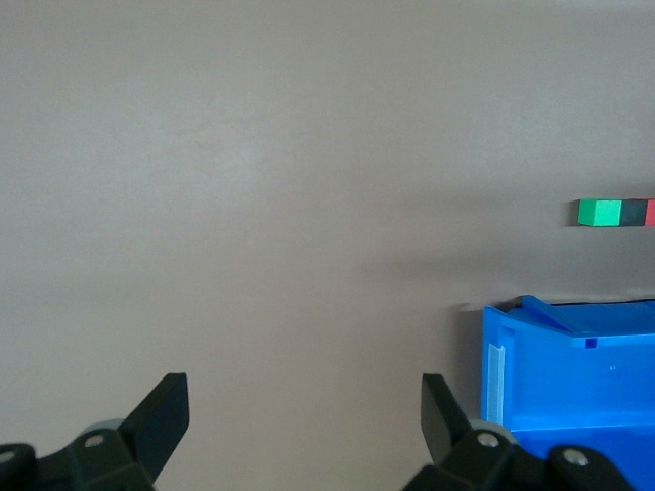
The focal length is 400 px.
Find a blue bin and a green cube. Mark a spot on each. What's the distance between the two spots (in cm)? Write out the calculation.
Blue bin: pixel (569, 368), depth ≈ 59.6 cm
Green cube: pixel (597, 212), depth ≈ 52.9 cm
Gap across the image ≈ 23.1 cm
Depth gap = 59.6 - 52.9 = 6.7 cm
Straight-line distance = sqrt(gap across the image^2 + depth gap^2) = sqrt(23.1^2 + 6.7^2) = 24.1 cm
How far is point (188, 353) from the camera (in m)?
0.607
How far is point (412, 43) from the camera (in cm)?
52.6
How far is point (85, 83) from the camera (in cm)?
54.3
